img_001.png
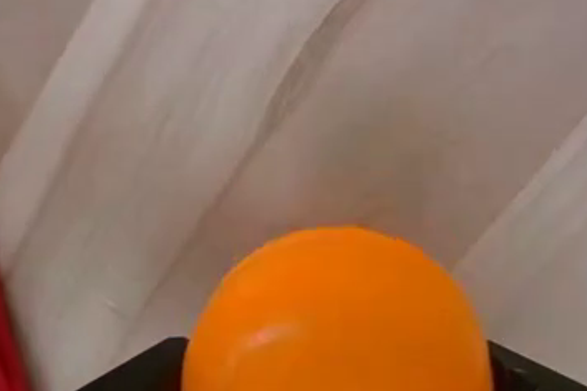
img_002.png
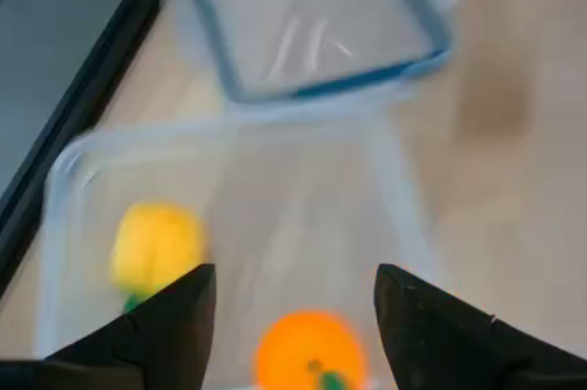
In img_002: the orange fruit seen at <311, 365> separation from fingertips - 8.3 cm
